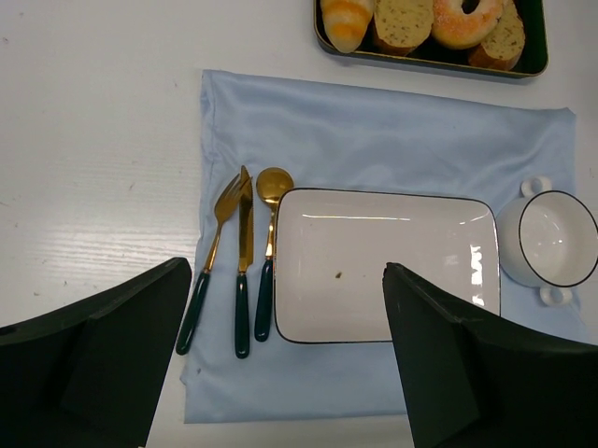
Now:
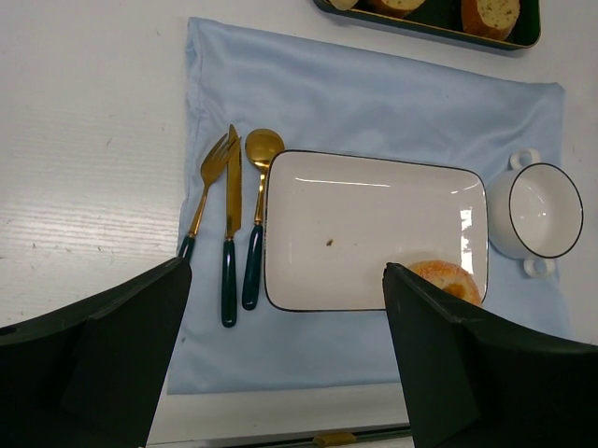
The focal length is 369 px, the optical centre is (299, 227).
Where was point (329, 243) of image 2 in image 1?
[338, 275]
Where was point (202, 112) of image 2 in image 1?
[215, 155]
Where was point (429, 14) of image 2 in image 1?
[433, 50]
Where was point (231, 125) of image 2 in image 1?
[242, 166]
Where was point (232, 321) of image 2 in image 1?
[245, 352]
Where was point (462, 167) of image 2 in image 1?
[470, 197]
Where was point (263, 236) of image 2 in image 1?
[273, 270]
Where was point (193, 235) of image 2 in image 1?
[208, 271]
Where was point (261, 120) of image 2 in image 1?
[271, 160]
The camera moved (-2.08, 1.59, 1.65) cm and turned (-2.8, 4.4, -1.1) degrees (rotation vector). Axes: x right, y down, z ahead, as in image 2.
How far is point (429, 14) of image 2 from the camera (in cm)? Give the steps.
Same point in image 1: (433, 50)
Lens distortion: small
Corrected for the turn = (433, 50) rotated by (2.8, -4.4, 1.1) degrees = (408, 34)
Shift in x = 408 - 429 = -21 px
Pixels from centre = 408 - 299 = 109 px
Depth = (focal length * move right - pixels from centre * move ahead) / shift = (369 * (-2.08) - 109 * 1.65) / (-21) = (-767.52 - 179.85) / (-21) = -947.37 / (-21) = 45.1 cm
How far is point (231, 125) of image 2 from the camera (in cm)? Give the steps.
Same point in image 1: (242, 166)
Lens distortion: small
Corrected for the turn = (242, 166) rotated by (2.8, -4.4, 1.1) degrees = (213, 145)
Shift in y = 145 - 125 = 20 px
Pixels from centre = 145 - 227 = -82 px
Depth = (focal length * move down - pixels from centre * move ahead) / shift = (369 * 1.59 - (-82) * 1.65) / 20 = (586.71 - (-135.3)) / 20 = 722.01 / 20 = 36.1 cm
